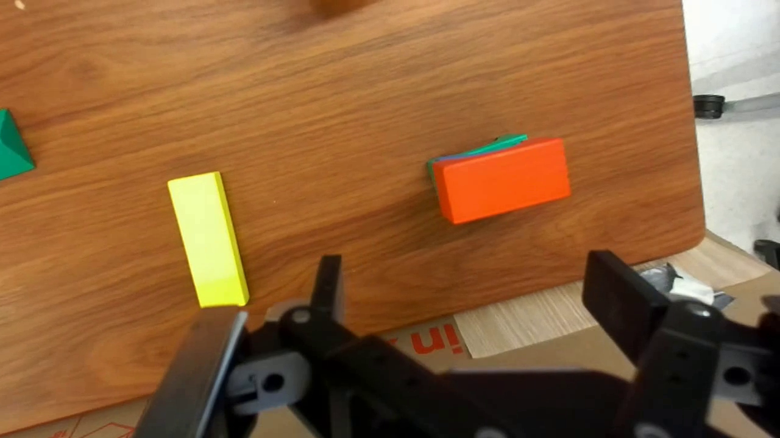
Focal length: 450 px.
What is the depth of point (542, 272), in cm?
33.3
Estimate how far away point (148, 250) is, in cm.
30.6
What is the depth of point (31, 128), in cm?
28.5
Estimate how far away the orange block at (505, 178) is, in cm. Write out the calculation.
Physical size ≈ 7.3 cm
Edge pixels: (439, 194), (566, 165)
Size in the image = √((566 - 439)² + (194 - 165)²) = 130 px
Depth = focal length × physical size / size in the image = 450 × 7.3 / 130 = 25.3 cm
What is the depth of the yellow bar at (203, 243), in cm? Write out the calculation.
Physical size ≈ 3.2 cm
Edge pixels: (185, 248), (234, 236)
Size in the image = √((234 - 185)² + (248 - 236)²) = 50 px
Depth = focal length × physical size / size in the image = 450 × 3.2 / 50 = 28.8 cm
